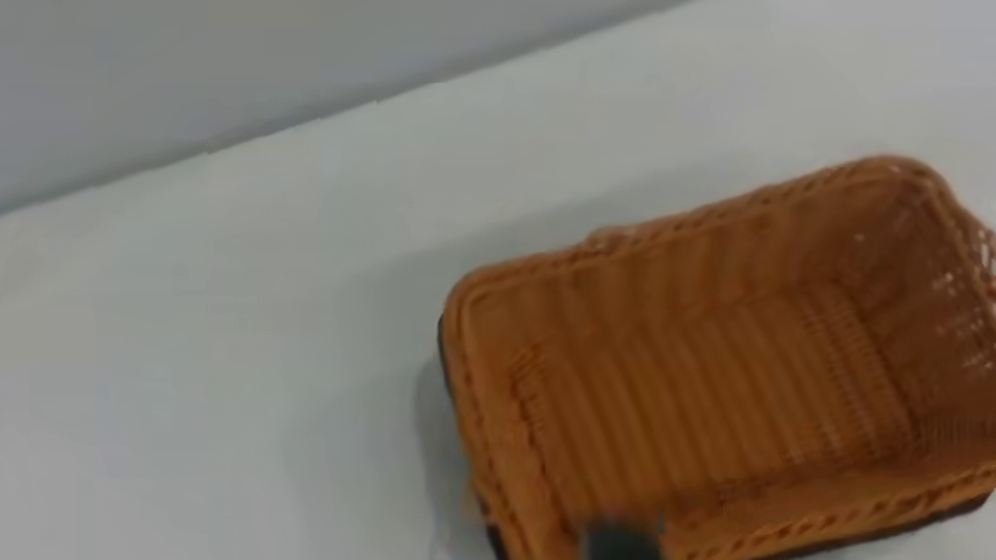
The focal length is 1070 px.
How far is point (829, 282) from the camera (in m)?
0.733
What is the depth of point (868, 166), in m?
0.644
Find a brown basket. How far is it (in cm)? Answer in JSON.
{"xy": [715, 388], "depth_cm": 69.8}
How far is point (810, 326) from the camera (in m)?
0.719
